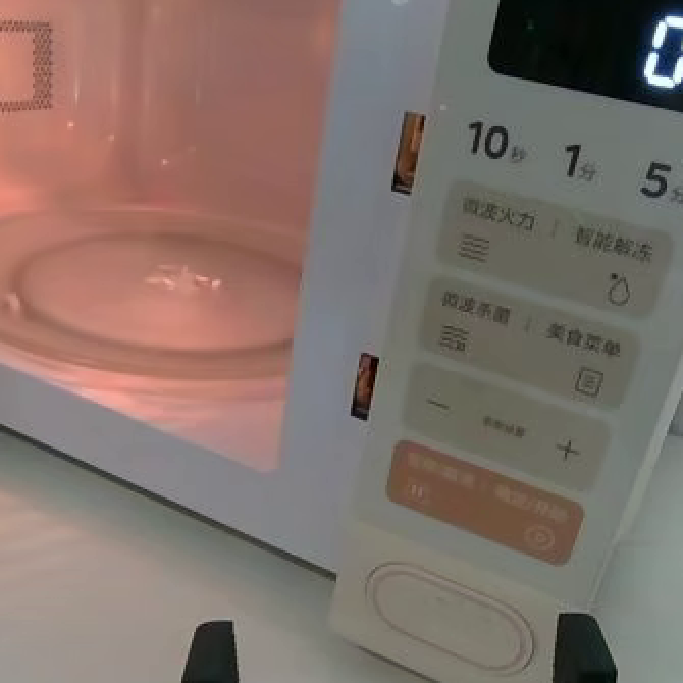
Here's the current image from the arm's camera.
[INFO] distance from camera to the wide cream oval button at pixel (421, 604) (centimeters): 26
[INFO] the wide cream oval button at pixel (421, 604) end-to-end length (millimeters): 57
